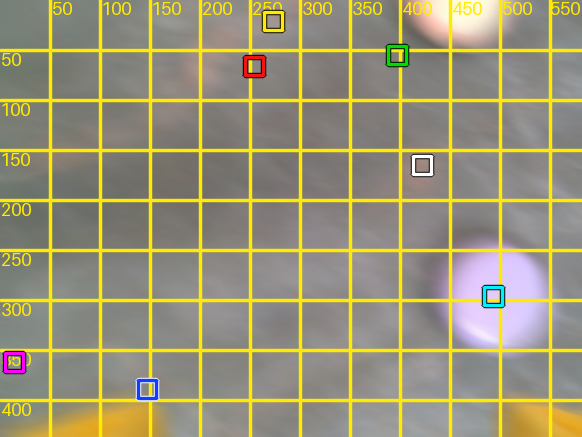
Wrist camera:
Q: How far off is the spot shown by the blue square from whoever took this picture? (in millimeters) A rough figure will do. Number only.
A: 205
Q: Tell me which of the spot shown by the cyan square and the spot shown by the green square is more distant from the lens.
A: spot shown by the green square
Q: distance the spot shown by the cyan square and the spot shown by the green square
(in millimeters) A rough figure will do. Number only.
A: 125
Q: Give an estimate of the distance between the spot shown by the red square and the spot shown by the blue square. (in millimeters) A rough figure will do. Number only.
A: 154
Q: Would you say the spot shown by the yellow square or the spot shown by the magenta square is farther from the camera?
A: spot shown by the yellow square
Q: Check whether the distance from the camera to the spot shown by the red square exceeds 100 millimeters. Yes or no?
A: Yes.
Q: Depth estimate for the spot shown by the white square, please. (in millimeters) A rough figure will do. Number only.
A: 229
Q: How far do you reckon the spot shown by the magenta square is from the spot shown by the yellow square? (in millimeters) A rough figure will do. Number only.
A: 192
